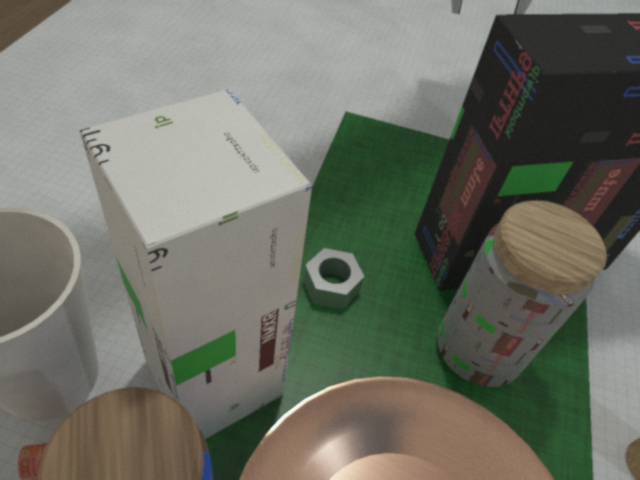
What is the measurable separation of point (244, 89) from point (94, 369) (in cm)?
33.8

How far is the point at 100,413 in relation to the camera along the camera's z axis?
0.211 meters

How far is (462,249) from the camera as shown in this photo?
15.38 inches

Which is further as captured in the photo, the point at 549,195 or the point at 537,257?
the point at 549,195

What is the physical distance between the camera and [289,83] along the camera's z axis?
59.1cm

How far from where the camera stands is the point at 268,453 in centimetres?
31.7

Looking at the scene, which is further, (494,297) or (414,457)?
(414,457)

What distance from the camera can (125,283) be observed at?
0.290 meters

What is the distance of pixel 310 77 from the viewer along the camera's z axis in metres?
0.602

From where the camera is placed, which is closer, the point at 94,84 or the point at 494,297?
the point at 494,297

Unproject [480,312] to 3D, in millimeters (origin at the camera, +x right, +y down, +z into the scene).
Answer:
(97, 44, 331)

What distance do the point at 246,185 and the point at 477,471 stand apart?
24.1 centimetres

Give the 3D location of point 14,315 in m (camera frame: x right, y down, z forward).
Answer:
(-0.192, 0.047, 0.343)

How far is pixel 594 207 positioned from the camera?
386 mm

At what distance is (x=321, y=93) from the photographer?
58.5cm

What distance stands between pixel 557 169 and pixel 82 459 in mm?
303

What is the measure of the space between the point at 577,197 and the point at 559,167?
42 mm
